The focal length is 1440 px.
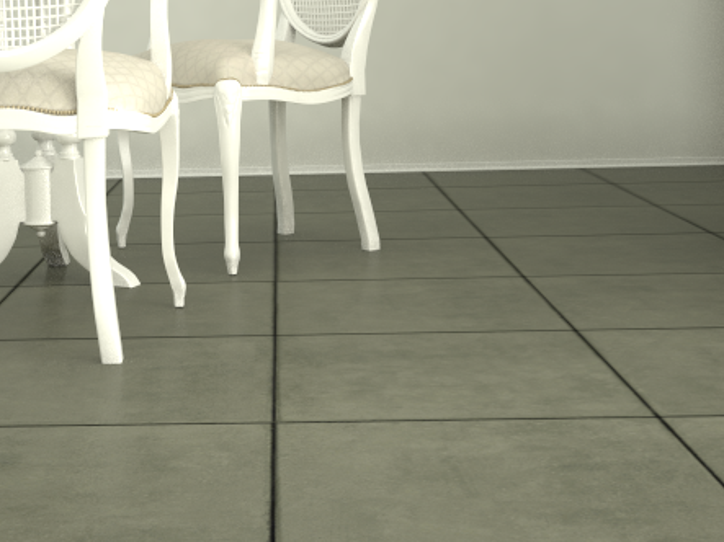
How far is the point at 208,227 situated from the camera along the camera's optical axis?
434 cm

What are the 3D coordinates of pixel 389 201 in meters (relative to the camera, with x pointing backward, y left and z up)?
(-4.88, -0.09, 0.23)

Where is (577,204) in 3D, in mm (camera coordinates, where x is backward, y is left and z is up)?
(-4734, -688, 217)

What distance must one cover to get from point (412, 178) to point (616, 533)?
12.5 ft

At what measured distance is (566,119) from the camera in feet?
19.1

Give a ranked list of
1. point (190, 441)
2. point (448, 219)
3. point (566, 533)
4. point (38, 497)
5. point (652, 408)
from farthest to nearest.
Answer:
1. point (448, 219)
2. point (652, 408)
3. point (190, 441)
4. point (38, 497)
5. point (566, 533)

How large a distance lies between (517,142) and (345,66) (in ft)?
7.07

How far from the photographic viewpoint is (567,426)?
2.25m

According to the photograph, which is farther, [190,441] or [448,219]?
[448,219]

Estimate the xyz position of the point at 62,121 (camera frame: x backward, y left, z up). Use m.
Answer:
(-2.59, 0.54, 0.27)

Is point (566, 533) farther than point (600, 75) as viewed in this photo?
No

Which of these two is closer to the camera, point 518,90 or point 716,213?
point 716,213

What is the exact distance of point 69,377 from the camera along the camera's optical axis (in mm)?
2544

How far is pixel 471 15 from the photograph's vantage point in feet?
18.8

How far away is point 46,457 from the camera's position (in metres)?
2.09

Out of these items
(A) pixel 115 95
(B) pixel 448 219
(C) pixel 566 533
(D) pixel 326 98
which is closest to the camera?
(C) pixel 566 533

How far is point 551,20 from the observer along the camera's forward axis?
5.75 metres

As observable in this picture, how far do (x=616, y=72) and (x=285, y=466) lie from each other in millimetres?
4051

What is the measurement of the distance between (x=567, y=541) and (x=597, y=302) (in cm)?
143

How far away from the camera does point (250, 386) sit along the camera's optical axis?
8.15ft

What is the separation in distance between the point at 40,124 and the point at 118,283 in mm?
857

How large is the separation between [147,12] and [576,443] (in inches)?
153

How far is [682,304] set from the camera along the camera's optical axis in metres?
3.14
